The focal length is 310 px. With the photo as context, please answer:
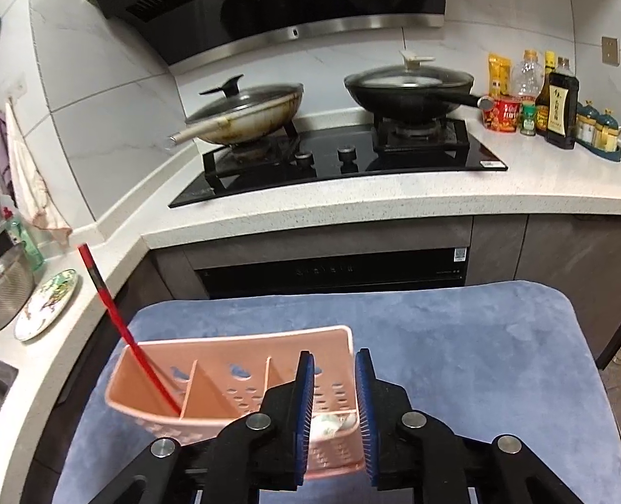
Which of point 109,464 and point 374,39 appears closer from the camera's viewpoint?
point 109,464

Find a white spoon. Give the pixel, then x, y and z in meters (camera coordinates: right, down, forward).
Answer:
[331, 424], at (0.013, 0.112, 0.183)

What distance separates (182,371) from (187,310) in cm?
24.5

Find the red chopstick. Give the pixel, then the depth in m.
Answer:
[129,339], 0.218 m

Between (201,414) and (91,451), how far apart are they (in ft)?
0.870

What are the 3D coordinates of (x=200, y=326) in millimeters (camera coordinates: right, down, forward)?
(-163, 106, 432)

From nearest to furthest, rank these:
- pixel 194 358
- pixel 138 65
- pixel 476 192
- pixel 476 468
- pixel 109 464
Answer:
pixel 476 468 < pixel 194 358 < pixel 109 464 < pixel 476 192 < pixel 138 65

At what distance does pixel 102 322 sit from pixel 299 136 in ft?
2.496

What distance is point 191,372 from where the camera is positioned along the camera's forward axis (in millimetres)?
222

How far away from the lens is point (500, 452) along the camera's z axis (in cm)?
5.3

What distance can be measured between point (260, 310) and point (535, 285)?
0.396 m

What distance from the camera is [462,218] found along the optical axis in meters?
0.520

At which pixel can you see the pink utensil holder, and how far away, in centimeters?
(230,384), 23.7 centimeters

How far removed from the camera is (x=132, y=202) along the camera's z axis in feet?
2.466

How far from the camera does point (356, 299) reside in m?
0.410

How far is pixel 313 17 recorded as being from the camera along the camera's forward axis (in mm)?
727

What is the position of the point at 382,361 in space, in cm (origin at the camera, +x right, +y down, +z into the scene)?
(8.0, 12.1, 32.5)

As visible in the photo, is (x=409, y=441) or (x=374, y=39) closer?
(x=409, y=441)

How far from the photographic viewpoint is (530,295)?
343 mm

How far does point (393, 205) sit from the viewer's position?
51.4 centimetres
